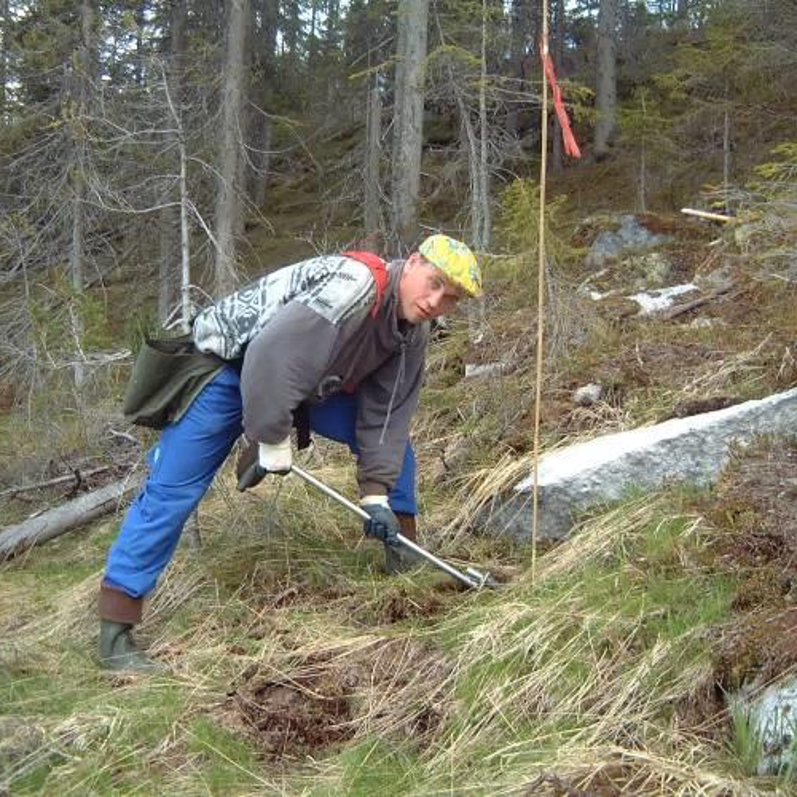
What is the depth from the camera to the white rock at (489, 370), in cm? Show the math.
Edges: (464, 371), (508, 368)
Actual span parallel to the image plane ≈ 30.1 cm
Span in the image = √((508 - 464)² + (371 - 368)²) = 44 px
Focal length ≈ 960 px
Distance = focal length × actual span / span in the image = 960 × 30.1 / 44 = 656.7 cm
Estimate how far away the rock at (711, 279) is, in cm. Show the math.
Edges: (697, 285), (731, 274)
Actual span parallel to the image plane ≈ 27.7 cm
Span in the image = √((731 - 697)² + (285 - 274)²) = 36 px
Distance = focal length × actual span / span in the image = 960 × 27.7 / 36 = 738.7 cm
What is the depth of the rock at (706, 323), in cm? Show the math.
Edges: (687, 325), (725, 323)
Actual span parallel to the image plane ≈ 25.1 cm
Span in the image = √((725 - 687)² + (325 - 323)²) = 38 px
Distance = focal length × actual span / span in the image = 960 × 25.1 / 38 = 634.1 cm
